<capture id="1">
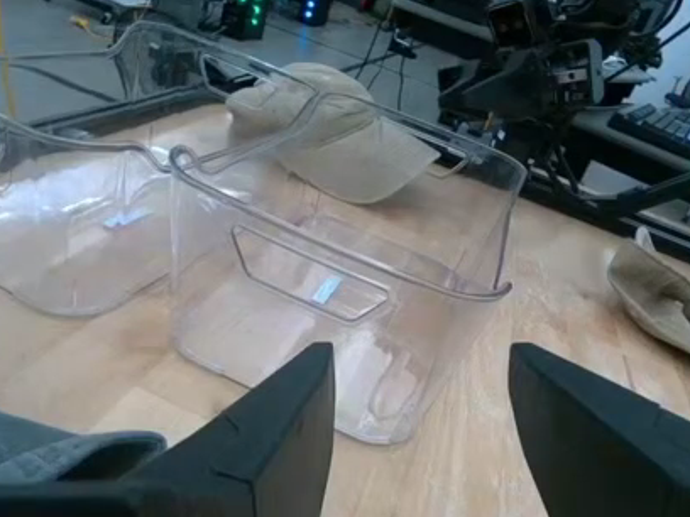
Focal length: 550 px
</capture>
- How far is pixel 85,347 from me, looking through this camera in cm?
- approx. 28.5 centimetres
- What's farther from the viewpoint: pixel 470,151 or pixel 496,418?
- pixel 470,151
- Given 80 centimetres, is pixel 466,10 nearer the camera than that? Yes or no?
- no
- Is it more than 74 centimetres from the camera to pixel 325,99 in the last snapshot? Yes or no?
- no
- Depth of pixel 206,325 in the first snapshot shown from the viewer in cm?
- approx. 30.9 centimetres
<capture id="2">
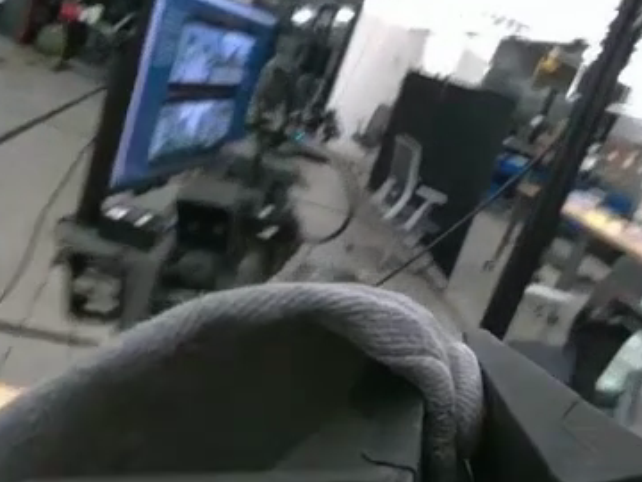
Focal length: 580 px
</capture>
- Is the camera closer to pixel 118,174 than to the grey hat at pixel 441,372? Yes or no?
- no
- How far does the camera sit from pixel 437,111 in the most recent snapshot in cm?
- approx. 530.3 centimetres
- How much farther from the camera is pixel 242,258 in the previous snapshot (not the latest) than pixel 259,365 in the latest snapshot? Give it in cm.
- 16.2 centimetres
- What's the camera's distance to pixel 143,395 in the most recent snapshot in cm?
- approx. 9.6 centimetres
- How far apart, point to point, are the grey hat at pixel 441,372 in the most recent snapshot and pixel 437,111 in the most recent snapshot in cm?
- approx. 546.9 centimetres
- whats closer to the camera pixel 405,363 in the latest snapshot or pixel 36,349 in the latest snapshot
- pixel 405,363 in the latest snapshot
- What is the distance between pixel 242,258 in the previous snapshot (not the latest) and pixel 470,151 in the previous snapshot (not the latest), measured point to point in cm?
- approx. 53.2 centimetres
